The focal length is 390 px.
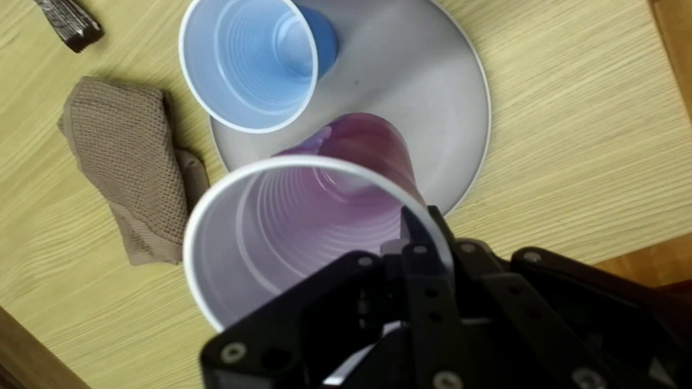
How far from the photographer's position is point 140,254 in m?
0.473

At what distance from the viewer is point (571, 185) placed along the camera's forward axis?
36.2 centimetres

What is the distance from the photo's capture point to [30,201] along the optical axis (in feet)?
1.689

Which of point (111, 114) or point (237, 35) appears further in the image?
point (111, 114)

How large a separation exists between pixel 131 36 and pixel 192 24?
0.183 meters

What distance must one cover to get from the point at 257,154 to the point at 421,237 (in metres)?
0.306

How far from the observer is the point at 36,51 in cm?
41.4

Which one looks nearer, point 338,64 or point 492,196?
point 338,64

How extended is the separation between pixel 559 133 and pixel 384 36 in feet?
0.571

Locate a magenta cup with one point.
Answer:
[319, 210]

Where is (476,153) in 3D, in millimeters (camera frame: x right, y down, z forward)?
(114, -33, 355)

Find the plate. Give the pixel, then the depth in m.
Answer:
(438,103), 0.350 m

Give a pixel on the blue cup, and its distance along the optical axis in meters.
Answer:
(249,59), 0.317 meters

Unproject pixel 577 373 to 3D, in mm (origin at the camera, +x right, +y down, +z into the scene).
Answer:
(41, 33, 72)

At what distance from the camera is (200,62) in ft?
0.880

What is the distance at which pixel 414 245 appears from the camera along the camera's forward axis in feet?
0.413

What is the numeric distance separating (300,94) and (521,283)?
24.5 centimetres

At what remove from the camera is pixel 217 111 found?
0.269 meters

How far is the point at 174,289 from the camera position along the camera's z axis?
535 mm

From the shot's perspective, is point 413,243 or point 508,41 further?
point 508,41
